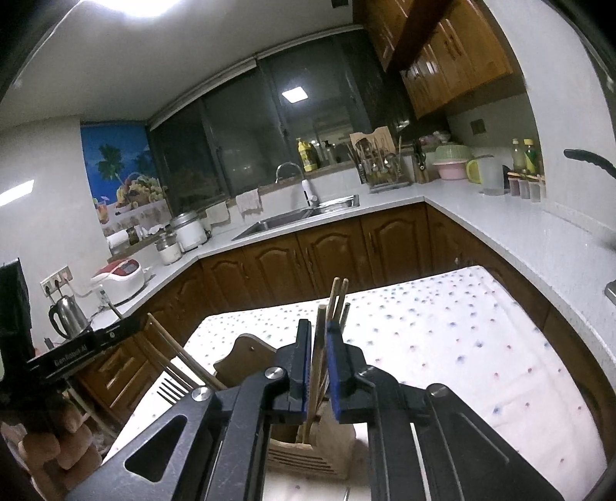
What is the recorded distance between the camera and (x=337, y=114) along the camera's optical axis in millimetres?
1589

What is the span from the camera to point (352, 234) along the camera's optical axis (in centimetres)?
123.3

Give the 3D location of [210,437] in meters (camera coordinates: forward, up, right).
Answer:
(0.053, -0.053, -0.031)

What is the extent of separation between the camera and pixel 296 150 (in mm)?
1755

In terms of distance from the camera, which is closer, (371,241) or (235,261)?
(371,241)

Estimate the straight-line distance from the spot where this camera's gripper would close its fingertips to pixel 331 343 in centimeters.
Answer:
3.3

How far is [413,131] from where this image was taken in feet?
4.948

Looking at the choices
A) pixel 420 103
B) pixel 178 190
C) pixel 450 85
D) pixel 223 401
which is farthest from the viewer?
pixel 178 190

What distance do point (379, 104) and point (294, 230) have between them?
1251mm

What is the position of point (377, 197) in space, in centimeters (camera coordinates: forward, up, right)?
(131.8, 39.2, 37.9)

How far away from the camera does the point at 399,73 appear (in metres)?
1.316

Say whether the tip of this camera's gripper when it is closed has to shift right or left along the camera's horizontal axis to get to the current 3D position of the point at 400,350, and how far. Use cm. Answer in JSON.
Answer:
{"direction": "right", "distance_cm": 14.2}

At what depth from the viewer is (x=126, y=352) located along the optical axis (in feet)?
2.614

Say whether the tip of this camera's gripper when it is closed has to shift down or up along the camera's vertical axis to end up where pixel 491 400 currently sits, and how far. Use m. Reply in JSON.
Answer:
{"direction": "down", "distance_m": 0.136}

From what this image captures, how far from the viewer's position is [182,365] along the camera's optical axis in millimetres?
465

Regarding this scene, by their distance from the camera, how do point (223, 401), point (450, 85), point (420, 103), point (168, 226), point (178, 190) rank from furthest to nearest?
point (178, 190) → point (168, 226) → point (420, 103) → point (450, 85) → point (223, 401)

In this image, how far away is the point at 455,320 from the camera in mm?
360

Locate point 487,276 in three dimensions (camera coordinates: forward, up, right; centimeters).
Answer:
(42.0, -2.6, 38.6)

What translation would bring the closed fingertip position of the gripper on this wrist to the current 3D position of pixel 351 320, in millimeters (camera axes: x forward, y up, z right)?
(341, -78, 77)

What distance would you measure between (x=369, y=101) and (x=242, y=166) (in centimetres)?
119.5

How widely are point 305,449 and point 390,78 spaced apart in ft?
7.013

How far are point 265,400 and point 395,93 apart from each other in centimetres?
206.2

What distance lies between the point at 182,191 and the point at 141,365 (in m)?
1.772

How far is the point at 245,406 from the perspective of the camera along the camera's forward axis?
0.199 ft

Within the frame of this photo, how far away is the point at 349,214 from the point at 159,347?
1.214 meters

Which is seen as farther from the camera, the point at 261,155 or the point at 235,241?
the point at 261,155

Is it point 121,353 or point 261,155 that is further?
point 261,155
